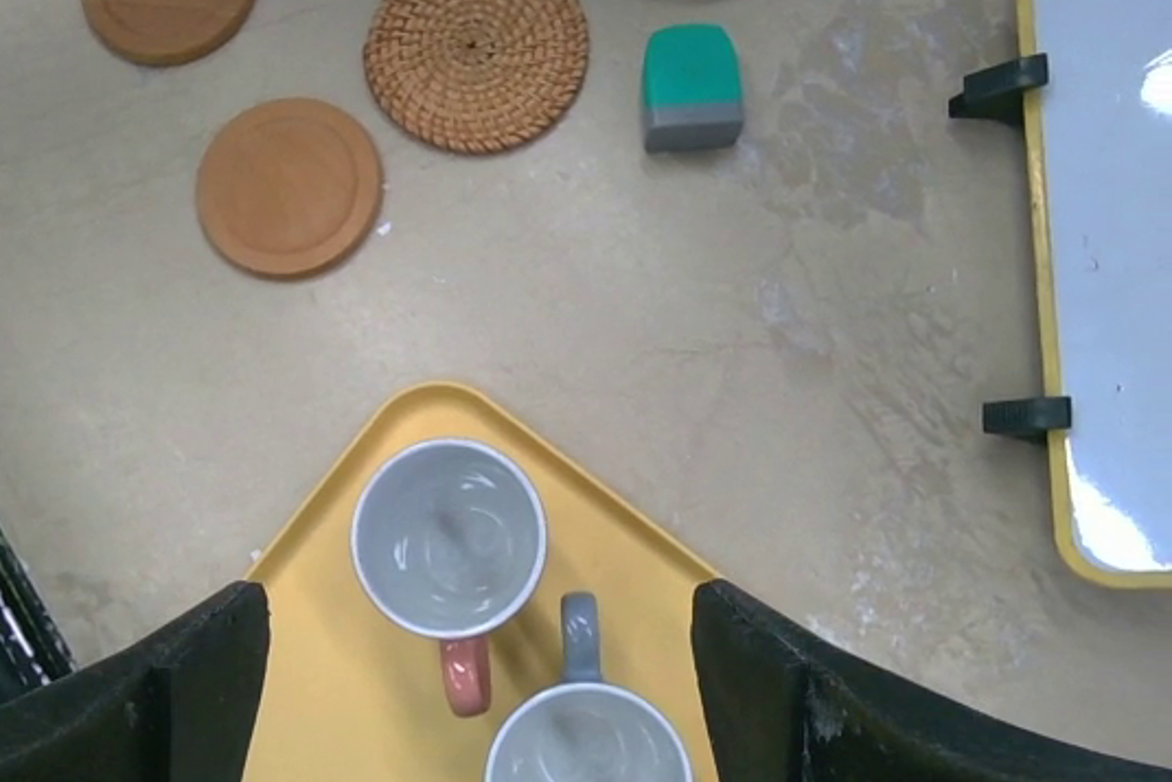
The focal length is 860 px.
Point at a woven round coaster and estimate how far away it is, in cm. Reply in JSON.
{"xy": [474, 49], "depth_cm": 41.2}
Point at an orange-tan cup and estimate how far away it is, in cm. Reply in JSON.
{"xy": [450, 535], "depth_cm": 37.8}
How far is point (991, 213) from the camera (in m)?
0.39
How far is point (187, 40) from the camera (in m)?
0.42
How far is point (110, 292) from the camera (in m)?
0.41
